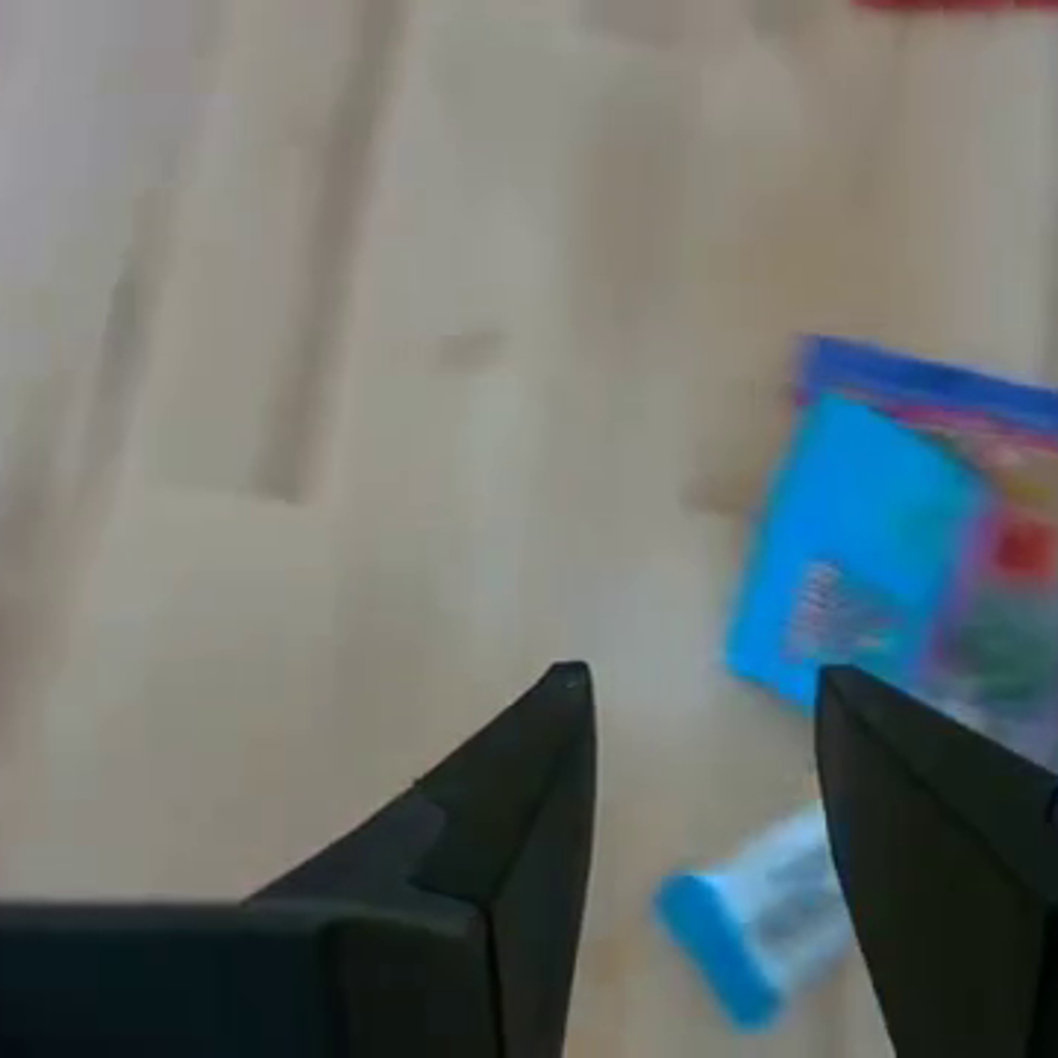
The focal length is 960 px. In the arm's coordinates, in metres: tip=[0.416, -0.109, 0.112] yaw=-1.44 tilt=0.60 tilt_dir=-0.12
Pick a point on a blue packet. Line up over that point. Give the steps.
Blue packet: pixel (894, 545)
Spot straight below the gripper: (589, 734)
Error right in the picture: about 0.066 m
Error up in the picture: about 0.042 m
Picture right, in the arm's axes = (cos(yaw), sin(yaw)) = (cos(-1.44), sin(-1.44)) = (0.130, -0.991)
Picture up, in the arm's axes = (-sin(yaw), cos(yaw)) = (0.991, 0.130)
Move = error right * picture right + error up * picture up = 0.066 * (0.130, -0.991) + 0.042 * (0.991, 0.130) = (0.050, -0.060) m
New position = tip + move = (0.416, -0.109) + (0.050, -0.060) = (0.466, -0.169) m
Distance to move = sqrt(0.050^2 + (-0.060)^2) = 0.078 m
Already lined up (within 0.02 m)? 0.078 >= 0.02, so no
